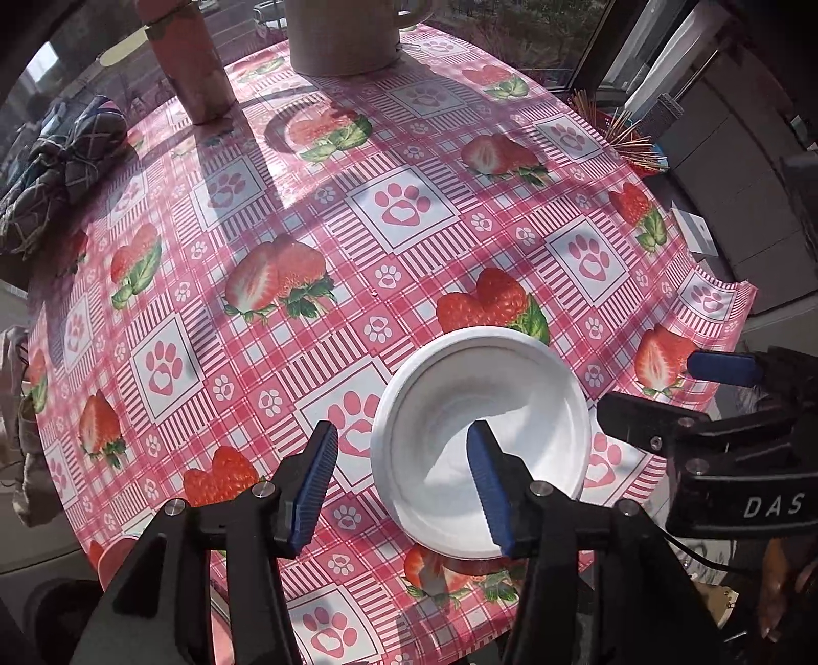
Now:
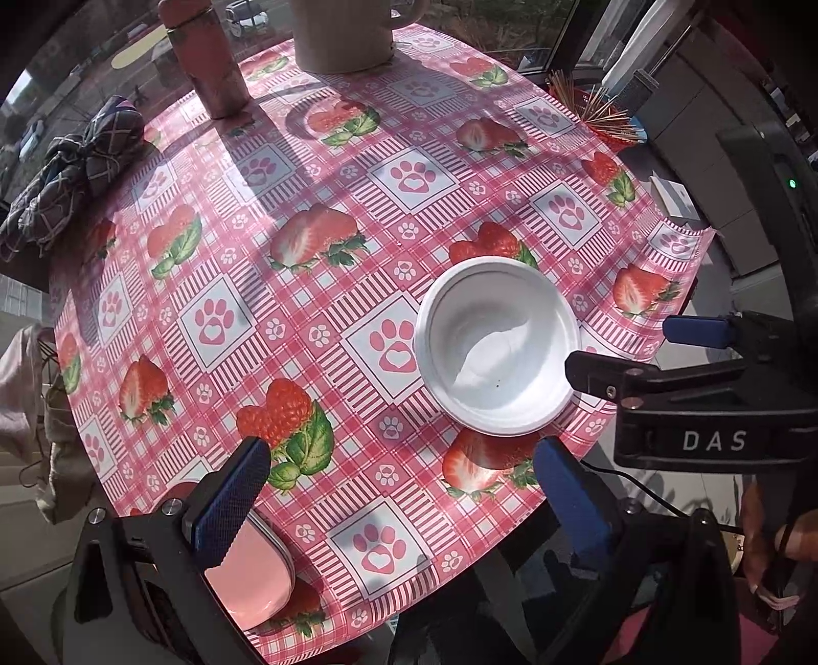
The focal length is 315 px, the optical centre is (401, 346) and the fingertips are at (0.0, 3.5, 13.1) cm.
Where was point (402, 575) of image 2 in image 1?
[350, 662]
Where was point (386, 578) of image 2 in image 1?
[335, 661]
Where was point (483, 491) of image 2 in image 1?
[448, 596]
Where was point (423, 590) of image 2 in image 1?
out of view
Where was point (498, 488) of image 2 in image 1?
[464, 596]
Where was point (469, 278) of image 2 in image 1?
[456, 351]
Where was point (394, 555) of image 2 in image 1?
[345, 641]
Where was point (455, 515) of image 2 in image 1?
[413, 615]
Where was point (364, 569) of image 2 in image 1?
[313, 647]
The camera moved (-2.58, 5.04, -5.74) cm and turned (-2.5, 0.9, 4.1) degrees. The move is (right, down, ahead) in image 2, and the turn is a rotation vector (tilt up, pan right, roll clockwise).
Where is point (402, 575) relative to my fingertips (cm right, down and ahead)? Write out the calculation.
Match in image 1: (350, 662)
Lens distortion: too large to triangulate
Depth by eye ≈ 21.8 cm
Right of the camera ≈ 0.0 cm
Down from the camera ≈ 19.7 cm
Offset = (right, down, depth) − fingertips = (0.0, 19.7, 21.8) − (0.0, 3.5, 13.1) = (0.0, 16.2, 8.7) cm
Would the fingertips close on that exact spot? no
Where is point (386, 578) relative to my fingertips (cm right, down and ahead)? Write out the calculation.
Match in image 1: (335, 661)
Lens distortion: too large to triangulate
Depth by eye ≈ 22.2 cm
Right of the camera ≈ -1.3 cm
Down from the camera ≈ 20.4 cm
Offset = (right, down, depth) − fingertips = (-1.3, 20.4, 22.2) − (0.0, 3.5, 13.1) = (-1.3, 16.9, 9.1) cm
Would the fingertips close on that exact spot? no
